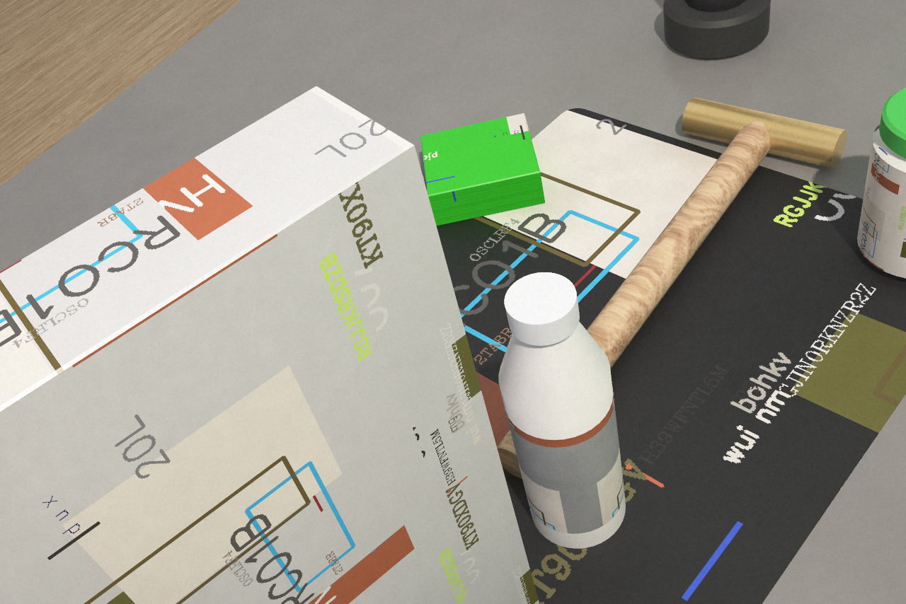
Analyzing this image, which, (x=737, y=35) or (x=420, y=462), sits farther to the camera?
(x=737, y=35)

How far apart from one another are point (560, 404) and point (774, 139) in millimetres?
342

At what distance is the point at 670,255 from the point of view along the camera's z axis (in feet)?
1.90

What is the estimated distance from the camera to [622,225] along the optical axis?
64.1 centimetres

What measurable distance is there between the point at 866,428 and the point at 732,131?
252mm

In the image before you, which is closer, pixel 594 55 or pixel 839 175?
pixel 839 175

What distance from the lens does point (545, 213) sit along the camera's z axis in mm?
666

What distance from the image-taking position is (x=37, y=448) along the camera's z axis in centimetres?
23.2

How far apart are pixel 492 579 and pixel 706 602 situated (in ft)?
0.36

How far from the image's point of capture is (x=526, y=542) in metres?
0.49

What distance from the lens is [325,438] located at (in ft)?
0.98

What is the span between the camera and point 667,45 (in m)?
0.79

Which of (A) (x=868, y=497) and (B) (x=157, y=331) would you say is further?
(A) (x=868, y=497)

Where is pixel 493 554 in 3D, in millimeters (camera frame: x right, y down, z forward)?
(18, 111, 408)

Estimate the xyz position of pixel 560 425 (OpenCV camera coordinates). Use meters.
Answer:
(0.047, 0.054, 0.404)

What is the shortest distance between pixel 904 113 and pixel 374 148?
369mm

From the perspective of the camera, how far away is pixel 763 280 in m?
0.58

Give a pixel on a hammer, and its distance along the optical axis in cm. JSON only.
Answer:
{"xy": [701, 213], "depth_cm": 60.0}
